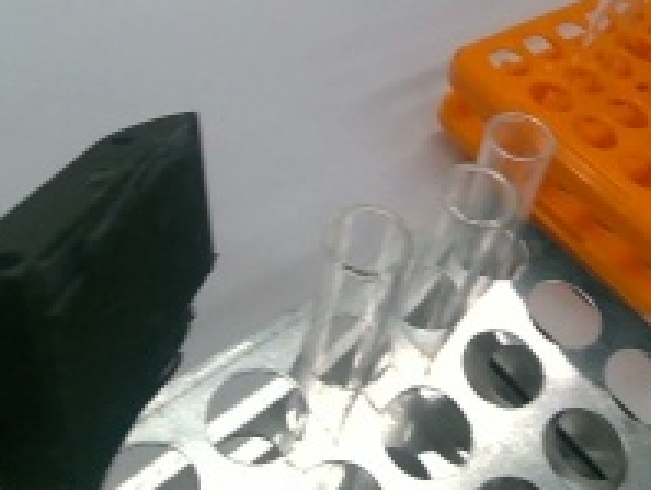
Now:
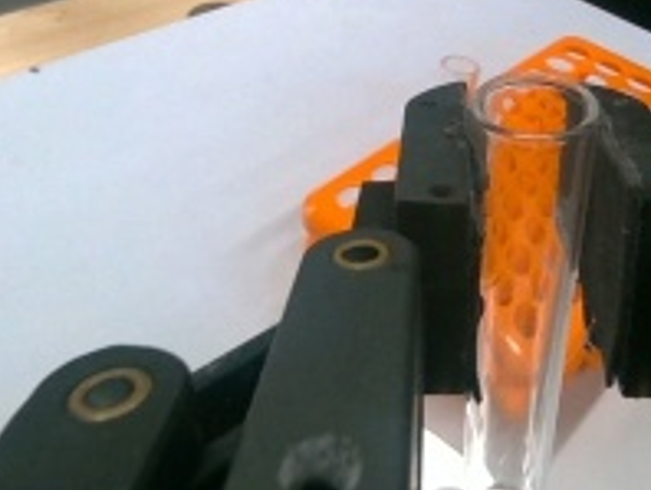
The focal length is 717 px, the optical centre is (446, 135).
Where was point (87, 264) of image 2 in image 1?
[213, 88]
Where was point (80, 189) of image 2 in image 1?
[207, 15]
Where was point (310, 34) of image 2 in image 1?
out of view
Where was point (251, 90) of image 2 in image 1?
out of view
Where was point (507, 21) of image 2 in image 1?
out of view
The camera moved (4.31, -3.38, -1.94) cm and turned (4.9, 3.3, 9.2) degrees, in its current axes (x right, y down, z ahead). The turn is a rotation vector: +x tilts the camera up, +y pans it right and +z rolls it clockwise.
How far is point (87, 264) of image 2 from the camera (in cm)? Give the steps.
In image 1: (213, 88)
Lens distortion: small
Without the rotation = (213, 88) rotated by (-4.9, -3.3, -9.2) degrees = (167, 191)
Disparity in x = 167 - 87 = 80 px
Pixels from centre = 167 - 446 = -279 px
Depth = (focal length · move right - pixels from centre · move ahead) / disparity = (717 · 4.31 - (-279) · (-1.94)) / 80 = (3090.27 - 541.26) / 80 = 2549.01 / 80 = 31.9 cm
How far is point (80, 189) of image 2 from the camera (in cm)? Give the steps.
In image 1: (207, 15)
Lens distortion: small
Without the rotation = (207, 15) rotated by (-4.9, -3.3, -9.2) degrees = (151, 119)
Disparity in x = 151 - 80 = 71 px
Pixels from centre = 151 - 446 = -295 px
Depth = (focal length · move right - pixels from centre · move ahead) / disparity = (717 · 4.31 - (-295) · (-1.94)) / 71 = (3090.27 - 572.3) / 71 = 2517.97 / 71 = 35.5 cm
